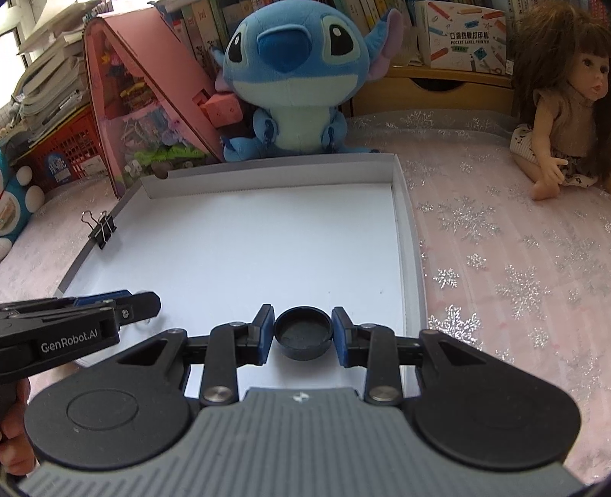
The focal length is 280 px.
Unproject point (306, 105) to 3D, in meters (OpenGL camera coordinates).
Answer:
(0.003, 0.131, -0.248)

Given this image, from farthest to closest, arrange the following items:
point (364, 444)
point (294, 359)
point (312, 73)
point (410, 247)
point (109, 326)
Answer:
point (312, 73) > point (410, 247) > point (294, 359) > point (109, 326) > point (364, 444)

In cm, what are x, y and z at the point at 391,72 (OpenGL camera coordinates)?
(11.1, 21.4, -29.9)

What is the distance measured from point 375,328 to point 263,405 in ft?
0.177

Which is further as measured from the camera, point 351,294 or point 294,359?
point 351,294

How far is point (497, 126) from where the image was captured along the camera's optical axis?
0.293 m

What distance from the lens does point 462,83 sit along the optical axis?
0.939 feet

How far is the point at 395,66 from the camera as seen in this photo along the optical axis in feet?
0.979

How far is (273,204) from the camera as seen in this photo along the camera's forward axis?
0.271 meters

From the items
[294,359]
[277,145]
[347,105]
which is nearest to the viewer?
[294,359]

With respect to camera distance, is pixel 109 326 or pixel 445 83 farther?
pixel 445 83

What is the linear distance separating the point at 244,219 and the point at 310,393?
22.2cm

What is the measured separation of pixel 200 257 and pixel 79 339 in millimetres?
150

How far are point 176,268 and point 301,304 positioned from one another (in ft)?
0.398

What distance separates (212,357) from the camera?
72mm

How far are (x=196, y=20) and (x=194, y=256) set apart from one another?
1.082 ft

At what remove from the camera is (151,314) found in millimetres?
177

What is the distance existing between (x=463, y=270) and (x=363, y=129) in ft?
0.719

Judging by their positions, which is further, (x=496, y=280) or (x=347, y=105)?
(x=347, y=105)

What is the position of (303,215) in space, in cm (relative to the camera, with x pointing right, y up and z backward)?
(0.1, 2.6, -25.4)

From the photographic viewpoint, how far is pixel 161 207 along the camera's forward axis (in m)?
0.306

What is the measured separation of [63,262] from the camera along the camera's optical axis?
0.275 m

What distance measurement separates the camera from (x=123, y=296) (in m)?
0.155
